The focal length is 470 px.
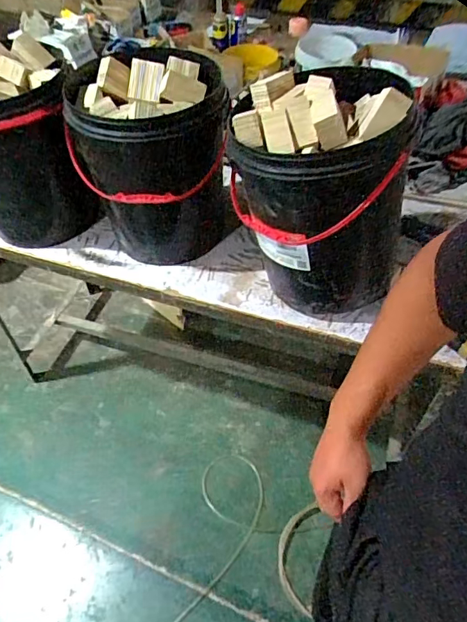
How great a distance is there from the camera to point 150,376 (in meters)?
1.885

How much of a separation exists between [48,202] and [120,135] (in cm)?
36.9

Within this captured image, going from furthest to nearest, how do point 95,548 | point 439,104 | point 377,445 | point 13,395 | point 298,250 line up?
point 13,395 > point 95,548 > point 439,104 > point 298,250 > point 377,445

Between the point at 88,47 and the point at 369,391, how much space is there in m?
1.753

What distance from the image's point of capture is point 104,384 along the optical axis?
1.861 metres

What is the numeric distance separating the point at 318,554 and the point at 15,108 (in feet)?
4.632

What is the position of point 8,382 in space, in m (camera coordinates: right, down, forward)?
(-0.922, 0.293, 1.925)

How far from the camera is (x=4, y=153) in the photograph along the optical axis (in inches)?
38.83

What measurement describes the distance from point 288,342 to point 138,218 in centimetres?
92.3

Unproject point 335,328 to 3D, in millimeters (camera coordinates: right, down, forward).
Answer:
(217, 38, 1000)

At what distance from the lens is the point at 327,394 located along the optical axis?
1.634m

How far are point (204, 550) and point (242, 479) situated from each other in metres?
0.247

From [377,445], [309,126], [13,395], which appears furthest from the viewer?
[13,395]

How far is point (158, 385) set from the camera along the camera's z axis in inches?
73.53

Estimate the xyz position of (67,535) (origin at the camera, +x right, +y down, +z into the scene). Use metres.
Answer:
(-0.538, 0.730, 1.524)

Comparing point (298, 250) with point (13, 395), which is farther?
point (13, 395)

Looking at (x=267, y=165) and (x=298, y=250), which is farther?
(x=298, y=250)

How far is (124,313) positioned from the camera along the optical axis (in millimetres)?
2135

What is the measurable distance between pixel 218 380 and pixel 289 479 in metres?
0.478

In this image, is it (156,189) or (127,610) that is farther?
(127,610)

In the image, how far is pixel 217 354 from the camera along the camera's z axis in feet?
6.033

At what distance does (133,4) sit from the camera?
202.2cm

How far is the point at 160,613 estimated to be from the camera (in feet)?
4.502
